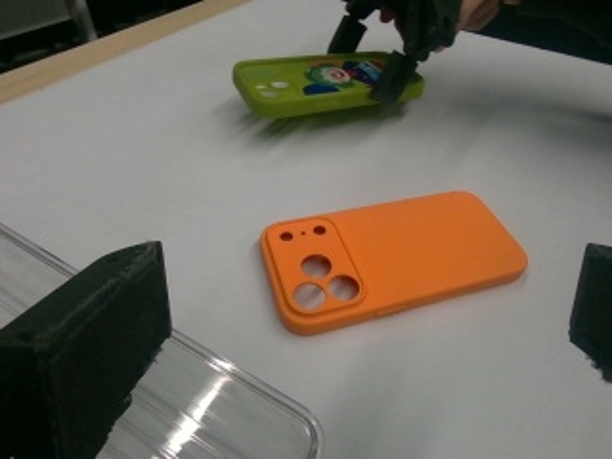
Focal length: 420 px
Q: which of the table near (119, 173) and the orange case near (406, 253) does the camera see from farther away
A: The table sits farther back.
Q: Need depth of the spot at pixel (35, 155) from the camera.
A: It's about 31.1 centimetres away.
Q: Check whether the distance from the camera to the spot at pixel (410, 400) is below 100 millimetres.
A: nope
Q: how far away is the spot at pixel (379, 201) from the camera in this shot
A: It's roughly 29.1 centimetres from the lens.
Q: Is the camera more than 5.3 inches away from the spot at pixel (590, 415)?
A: yep
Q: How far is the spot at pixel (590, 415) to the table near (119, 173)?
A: That's roughly 31.8 centimetres.
